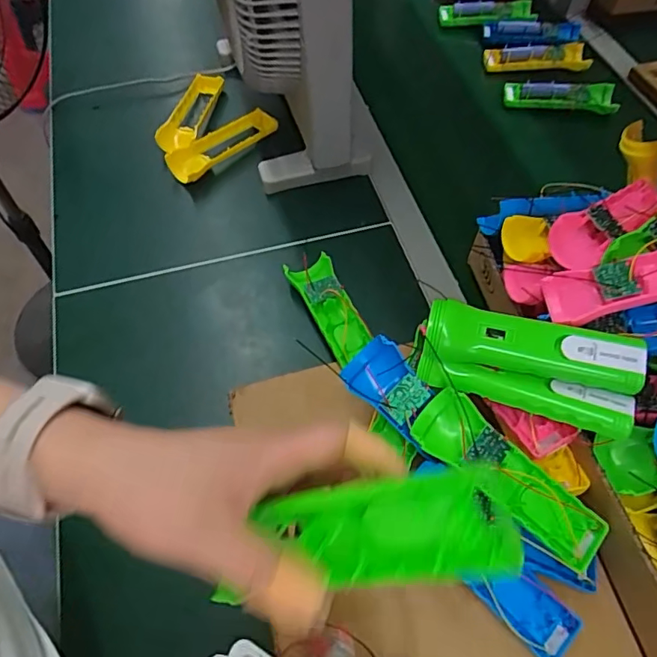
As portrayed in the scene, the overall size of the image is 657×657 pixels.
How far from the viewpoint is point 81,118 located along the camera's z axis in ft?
2.646

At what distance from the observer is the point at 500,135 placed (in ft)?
2.628

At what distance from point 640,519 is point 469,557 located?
0.889 ft

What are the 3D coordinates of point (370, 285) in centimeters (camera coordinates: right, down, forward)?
(5.1, -5.3, 64.7)

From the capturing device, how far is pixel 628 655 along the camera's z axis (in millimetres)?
386

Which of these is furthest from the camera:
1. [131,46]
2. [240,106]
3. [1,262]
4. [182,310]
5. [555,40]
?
[1,262]

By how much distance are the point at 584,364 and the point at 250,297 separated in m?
0.358

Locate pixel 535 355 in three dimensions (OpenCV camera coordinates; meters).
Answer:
(0.149, 0.020, 0.379)

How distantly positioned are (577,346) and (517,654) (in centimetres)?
22.6

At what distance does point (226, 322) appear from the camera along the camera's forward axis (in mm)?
590

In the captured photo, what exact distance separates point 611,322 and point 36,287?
1.790m

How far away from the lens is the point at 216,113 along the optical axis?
2.721ft

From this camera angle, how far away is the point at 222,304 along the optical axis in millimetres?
601

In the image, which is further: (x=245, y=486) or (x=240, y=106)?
(x=240, y=106)

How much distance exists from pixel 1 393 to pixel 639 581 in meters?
0.435

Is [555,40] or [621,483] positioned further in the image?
[555,40]

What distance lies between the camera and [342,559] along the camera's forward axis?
23.0cm

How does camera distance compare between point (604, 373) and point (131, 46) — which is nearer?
point (604, 373)

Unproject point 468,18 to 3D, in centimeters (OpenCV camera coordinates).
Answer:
(20.4, -45.2, 76.8)

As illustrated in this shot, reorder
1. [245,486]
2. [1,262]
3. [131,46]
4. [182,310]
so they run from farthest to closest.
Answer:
[1,262], [131,46], [182,310], [245,486]

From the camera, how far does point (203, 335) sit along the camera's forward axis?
1.919ft

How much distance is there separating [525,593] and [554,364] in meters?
0.173

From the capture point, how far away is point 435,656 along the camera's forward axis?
383 millimetres
